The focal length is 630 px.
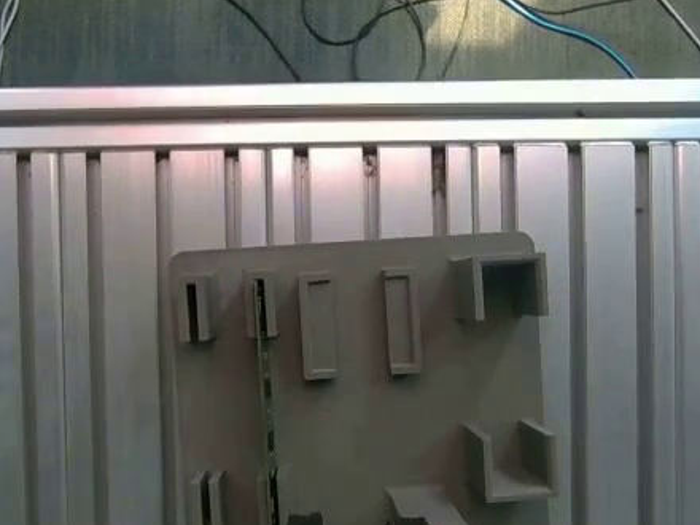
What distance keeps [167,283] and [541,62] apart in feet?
3.53

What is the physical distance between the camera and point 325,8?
3.997 ft

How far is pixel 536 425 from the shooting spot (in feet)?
1.12

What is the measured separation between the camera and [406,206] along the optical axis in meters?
0.37

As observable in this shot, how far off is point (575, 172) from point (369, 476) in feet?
0.70

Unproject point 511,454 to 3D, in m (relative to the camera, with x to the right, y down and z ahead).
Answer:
(0.091, 0.109, 0.355)

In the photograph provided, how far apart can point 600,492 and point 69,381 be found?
0.32 metres

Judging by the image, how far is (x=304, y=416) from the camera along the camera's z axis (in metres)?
0.35

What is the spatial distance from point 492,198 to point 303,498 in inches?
8.00

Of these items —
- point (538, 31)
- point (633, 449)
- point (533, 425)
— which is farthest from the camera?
point (538, 31)

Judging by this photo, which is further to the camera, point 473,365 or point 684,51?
point 684,51

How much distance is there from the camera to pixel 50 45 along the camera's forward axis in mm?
1182

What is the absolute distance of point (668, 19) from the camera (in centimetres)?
127.0

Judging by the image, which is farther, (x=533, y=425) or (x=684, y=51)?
(x=684, y=51)

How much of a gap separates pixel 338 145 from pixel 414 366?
13.3 centimetres

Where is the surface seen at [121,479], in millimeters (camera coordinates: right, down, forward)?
(-131, 125, 348)

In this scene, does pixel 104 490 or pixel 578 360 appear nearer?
pixel 104 490

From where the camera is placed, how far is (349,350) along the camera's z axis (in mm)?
354

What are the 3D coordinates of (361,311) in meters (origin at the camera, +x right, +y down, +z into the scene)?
(0.006, 0.028, 0.355)

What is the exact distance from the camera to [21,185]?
0.36 meters

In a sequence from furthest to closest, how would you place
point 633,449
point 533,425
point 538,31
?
point 538,31
point 633,449
point 533,425

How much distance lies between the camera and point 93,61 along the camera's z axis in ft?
3.89

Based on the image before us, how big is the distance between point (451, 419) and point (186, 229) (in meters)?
0.18
